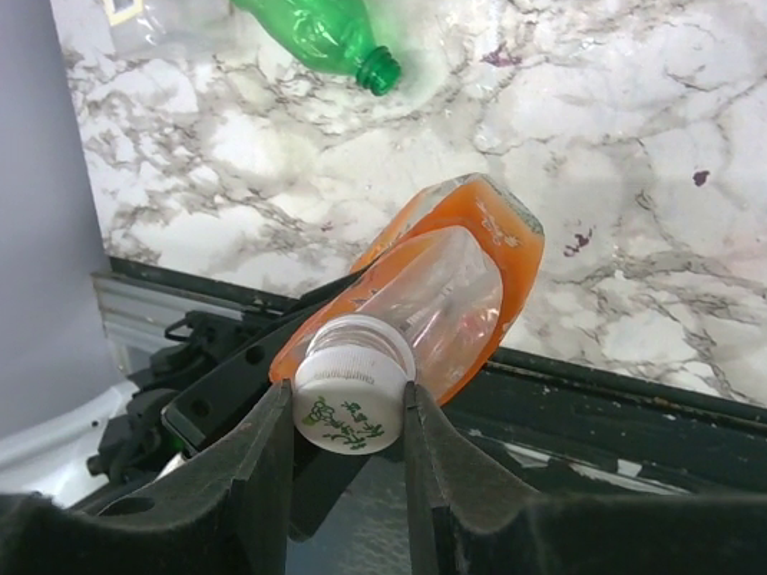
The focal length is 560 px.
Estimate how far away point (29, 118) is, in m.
0.64
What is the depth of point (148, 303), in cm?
70.6
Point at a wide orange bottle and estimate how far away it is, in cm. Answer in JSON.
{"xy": [440, 293], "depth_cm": 17.7}
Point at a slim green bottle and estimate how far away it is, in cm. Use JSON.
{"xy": [317, 17], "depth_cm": 37.7}
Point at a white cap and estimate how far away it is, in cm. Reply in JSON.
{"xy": [349, 386], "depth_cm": 13.7}
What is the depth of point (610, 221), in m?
0.37
